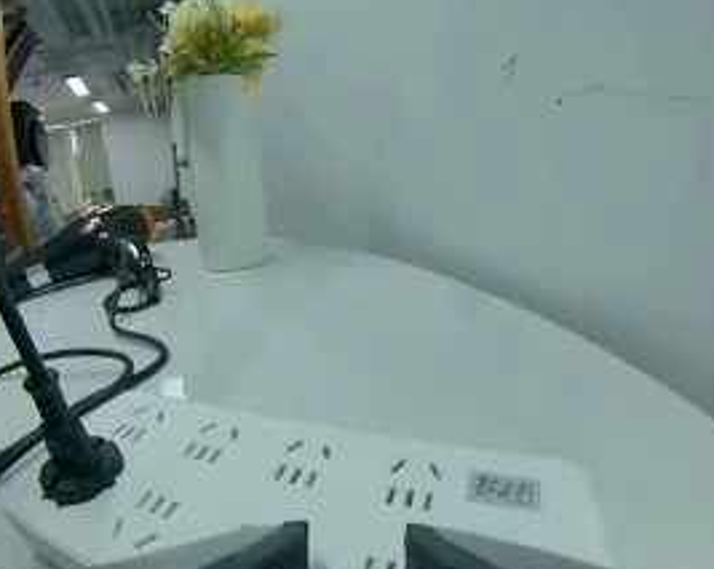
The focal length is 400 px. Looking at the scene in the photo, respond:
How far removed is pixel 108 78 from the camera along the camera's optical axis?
3933mm

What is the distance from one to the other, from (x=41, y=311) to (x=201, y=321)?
0.819ft

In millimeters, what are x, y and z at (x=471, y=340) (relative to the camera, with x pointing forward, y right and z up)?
(304, 90, -43)

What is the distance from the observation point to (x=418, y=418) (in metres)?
0.217

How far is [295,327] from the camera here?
0.342 meters

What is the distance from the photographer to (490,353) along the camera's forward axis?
0.283 meters

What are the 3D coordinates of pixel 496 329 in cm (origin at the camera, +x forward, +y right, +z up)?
(31.9, 11.4, -3.6)

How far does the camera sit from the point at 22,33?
2.678 m

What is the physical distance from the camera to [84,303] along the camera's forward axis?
1.433ft

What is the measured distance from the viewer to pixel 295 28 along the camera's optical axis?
33.13 inches

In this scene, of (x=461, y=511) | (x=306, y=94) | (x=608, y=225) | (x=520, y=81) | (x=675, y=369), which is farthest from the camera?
(x=306, y=94)

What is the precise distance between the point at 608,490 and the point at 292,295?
335mm

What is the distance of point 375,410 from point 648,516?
15.0 cm

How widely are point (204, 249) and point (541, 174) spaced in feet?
1.358

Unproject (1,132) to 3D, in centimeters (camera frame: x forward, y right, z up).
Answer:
(200.3, -222.7, 102.4)

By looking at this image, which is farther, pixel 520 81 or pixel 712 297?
pixel 520 81

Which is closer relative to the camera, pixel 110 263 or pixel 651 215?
pixel 651 215

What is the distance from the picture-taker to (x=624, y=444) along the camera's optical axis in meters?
0.181

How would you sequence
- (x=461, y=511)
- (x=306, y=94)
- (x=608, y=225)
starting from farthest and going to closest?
1. (x=306, y=94)
2. (x=608, y=225)
3. (x=461, y=511)

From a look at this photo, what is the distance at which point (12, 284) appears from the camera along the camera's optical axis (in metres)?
0.448

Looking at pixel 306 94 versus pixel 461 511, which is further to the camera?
pixel 306 94

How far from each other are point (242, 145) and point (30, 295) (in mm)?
358

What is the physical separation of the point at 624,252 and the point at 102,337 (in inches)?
17.62
